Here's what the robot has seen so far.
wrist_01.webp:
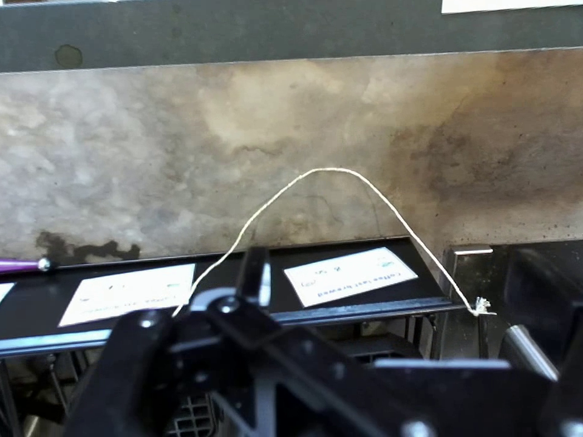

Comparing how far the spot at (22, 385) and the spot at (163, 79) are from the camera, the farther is the spot at (22, 385).
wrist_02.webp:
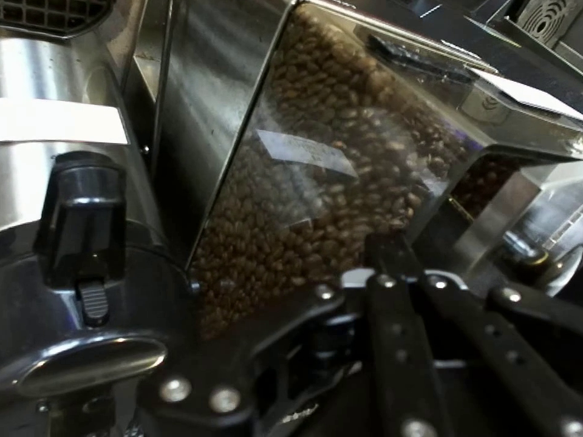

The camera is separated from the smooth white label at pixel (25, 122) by 28.3 cm.
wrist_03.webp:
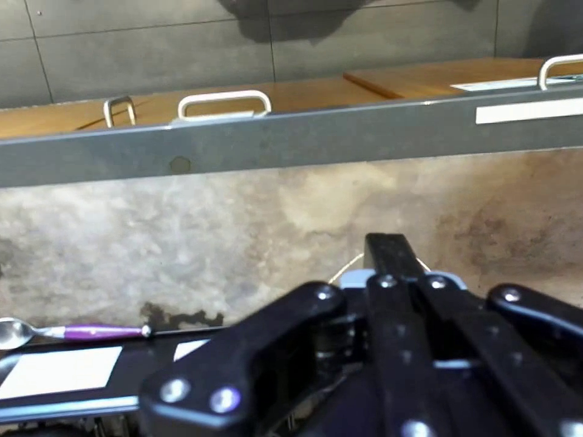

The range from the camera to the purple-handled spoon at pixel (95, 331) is 46.0 cm.
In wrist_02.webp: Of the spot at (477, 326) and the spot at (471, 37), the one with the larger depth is the spot at (471, 37).
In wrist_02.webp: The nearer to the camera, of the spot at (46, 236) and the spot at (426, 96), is the spot at (426, 96).
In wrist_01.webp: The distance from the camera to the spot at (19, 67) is 33.1 cm.
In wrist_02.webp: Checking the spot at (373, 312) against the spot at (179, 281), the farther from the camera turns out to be the spot at (179, 281).
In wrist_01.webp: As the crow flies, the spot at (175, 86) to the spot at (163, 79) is 0.9 cm.
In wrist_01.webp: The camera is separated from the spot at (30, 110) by 34.4 cm.
